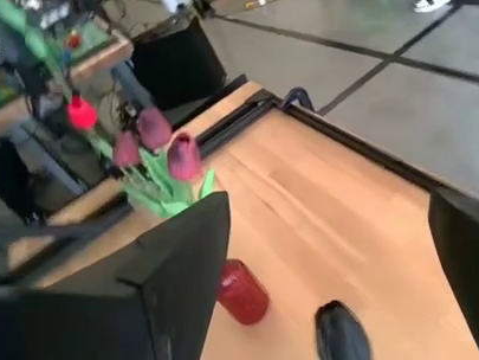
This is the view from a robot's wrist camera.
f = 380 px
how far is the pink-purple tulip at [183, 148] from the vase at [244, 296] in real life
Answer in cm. 26.7
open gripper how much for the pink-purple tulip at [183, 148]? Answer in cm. 2.9
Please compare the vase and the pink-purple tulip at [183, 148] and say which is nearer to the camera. pink-purple tulip
